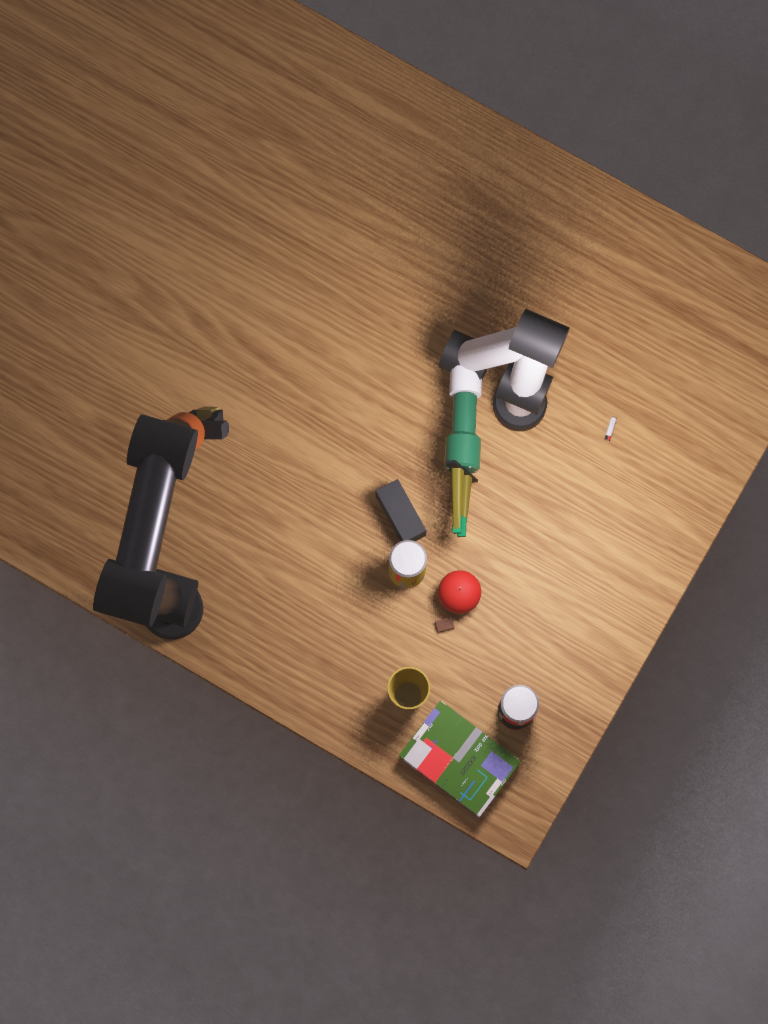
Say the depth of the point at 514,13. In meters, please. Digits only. 5.12
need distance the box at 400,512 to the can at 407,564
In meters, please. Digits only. 0.13
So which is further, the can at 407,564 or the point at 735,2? point at 735,2
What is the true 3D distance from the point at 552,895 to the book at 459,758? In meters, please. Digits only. 0.78
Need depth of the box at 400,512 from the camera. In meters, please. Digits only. 4.15
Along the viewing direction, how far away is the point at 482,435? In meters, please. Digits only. 4.23
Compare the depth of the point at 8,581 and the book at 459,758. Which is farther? point at 8,581
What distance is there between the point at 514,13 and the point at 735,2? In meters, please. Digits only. 0.49
